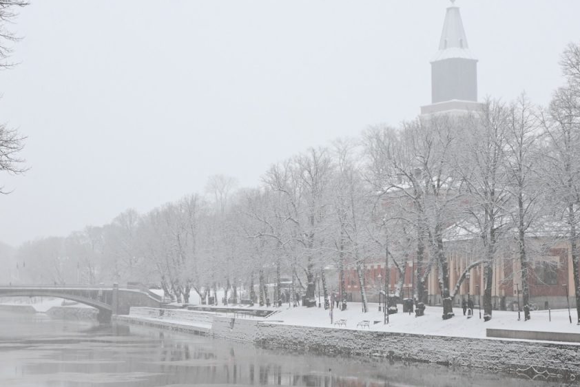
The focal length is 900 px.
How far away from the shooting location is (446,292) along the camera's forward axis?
2118 inches

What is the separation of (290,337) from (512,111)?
22627 mm

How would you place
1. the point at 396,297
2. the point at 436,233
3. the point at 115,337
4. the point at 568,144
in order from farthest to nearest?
the point at 115,337
the point at 396,297
the point at 436,233
the point at 568,144

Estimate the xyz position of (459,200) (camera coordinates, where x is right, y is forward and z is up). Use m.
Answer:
(10.17, 54.37, -0.43)

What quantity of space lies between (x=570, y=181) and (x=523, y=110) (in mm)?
10023

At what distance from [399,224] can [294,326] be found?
11082mm

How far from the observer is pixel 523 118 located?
51.0 metres

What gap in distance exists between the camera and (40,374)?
159ft

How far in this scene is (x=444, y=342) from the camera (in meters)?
48.8

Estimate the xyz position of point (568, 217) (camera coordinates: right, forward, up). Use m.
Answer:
(13.44, 43.88, -1.17)

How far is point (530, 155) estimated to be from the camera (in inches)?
1929

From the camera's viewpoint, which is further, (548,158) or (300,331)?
(300,331)

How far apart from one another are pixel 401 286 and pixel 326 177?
15487 mm

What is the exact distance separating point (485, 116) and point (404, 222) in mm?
8730

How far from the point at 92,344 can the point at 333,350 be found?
23.0 meters

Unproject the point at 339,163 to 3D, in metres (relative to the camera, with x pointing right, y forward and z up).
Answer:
(4.18, 76.78, 2.55)

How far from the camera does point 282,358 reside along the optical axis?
186 ft

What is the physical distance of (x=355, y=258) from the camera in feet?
211

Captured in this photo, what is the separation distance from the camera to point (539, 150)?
1901 inches

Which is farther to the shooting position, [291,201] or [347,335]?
[291,201]

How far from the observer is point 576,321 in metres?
47.3

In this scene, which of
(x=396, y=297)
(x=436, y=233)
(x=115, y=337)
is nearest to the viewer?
(x=436, y=233)

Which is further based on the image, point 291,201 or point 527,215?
point 291,201
